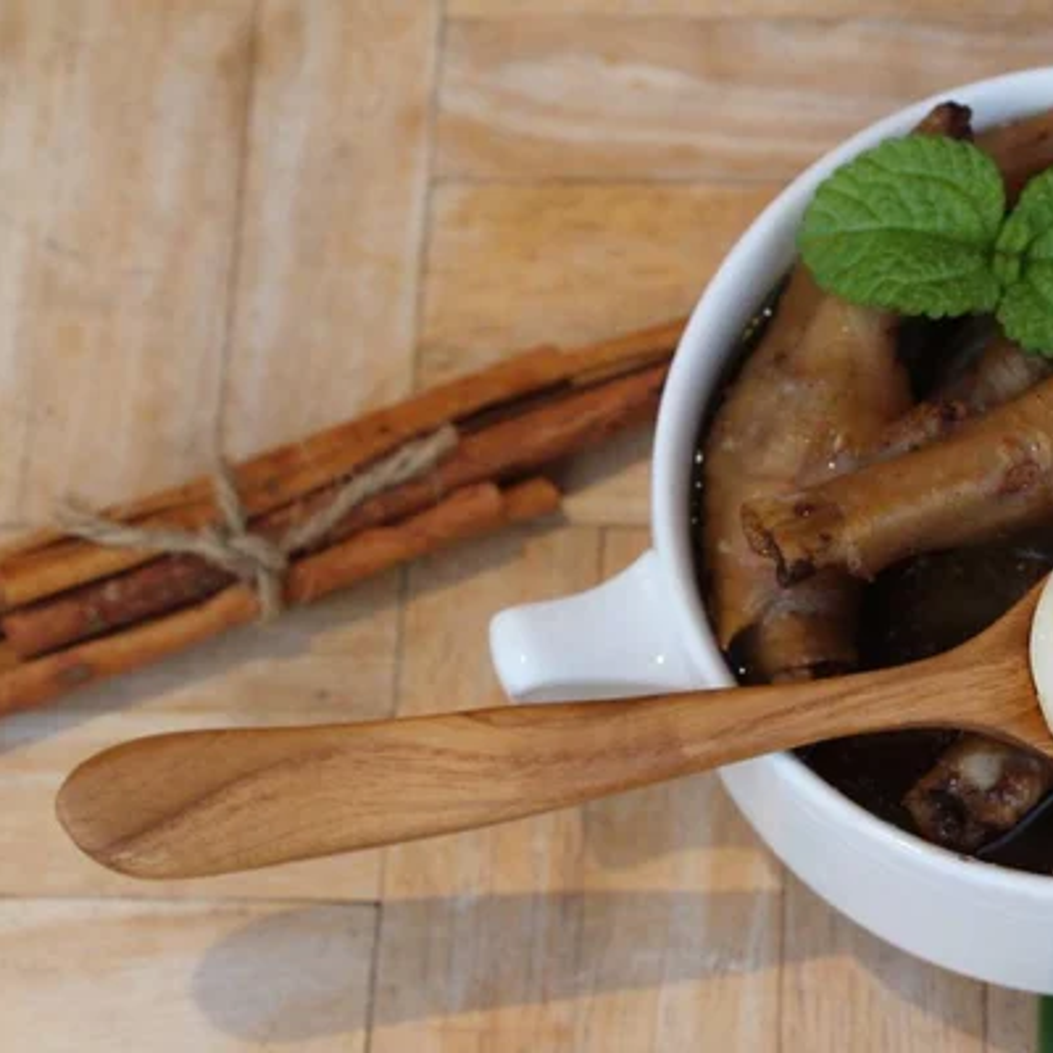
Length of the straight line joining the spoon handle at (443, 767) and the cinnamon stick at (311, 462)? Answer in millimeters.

around 86 mm

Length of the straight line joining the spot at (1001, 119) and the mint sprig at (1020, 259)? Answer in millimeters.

around 22 mm

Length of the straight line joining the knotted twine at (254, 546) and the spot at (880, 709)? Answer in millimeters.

around 107 mm

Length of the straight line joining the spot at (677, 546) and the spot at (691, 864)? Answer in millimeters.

around 62 mm

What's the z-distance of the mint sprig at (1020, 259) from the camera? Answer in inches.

around 15.5 in

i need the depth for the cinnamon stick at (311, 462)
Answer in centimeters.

around 43.6 cm

